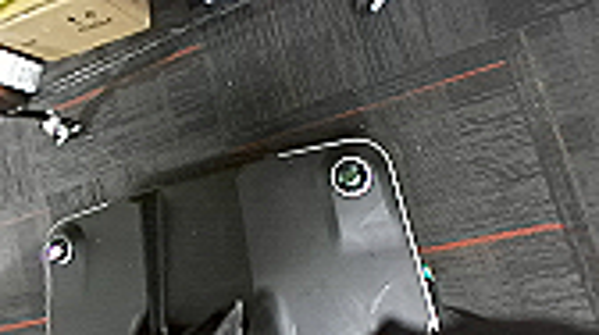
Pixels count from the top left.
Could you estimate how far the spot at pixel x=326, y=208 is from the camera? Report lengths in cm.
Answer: 44.1
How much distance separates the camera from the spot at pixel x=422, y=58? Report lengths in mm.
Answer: 664
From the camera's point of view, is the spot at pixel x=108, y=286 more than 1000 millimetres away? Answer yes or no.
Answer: No.
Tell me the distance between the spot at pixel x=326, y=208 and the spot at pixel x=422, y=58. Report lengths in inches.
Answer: 17.1
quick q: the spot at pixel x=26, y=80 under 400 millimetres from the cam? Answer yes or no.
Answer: No.
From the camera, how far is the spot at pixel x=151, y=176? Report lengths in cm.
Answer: 85.3
